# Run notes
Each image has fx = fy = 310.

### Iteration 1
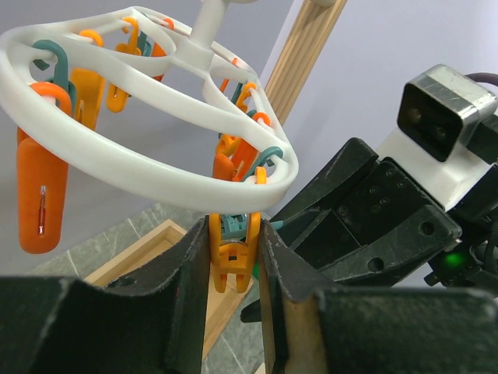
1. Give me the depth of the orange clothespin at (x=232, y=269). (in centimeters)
14.2 cm
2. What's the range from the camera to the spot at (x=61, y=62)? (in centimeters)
12.3 cm

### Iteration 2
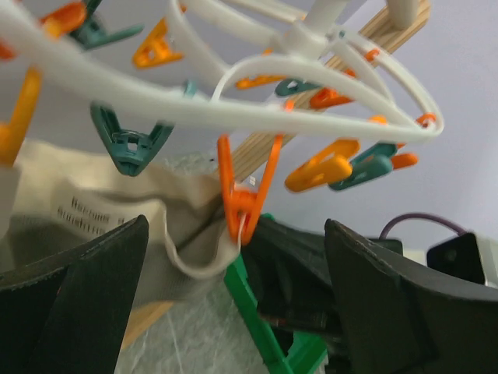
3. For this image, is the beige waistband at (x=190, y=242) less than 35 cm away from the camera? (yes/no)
yes
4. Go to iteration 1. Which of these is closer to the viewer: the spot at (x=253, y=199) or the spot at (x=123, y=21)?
the spot at (x=253, y=199)
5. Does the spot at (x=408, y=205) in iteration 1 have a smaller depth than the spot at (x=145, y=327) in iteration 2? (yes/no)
yes
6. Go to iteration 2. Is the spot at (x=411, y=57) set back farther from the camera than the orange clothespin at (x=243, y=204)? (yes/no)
yes
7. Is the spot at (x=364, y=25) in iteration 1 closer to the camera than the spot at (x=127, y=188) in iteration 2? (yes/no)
no
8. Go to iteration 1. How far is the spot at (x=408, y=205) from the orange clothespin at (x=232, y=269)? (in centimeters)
11.5 cm
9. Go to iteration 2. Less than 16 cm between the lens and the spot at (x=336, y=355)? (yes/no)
no
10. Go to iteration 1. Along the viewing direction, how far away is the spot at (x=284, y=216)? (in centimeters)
19.5 cm
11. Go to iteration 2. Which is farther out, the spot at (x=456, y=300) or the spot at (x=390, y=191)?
the spot at (x=390, y=191)
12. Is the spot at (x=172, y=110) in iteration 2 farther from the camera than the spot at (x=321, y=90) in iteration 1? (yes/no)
no
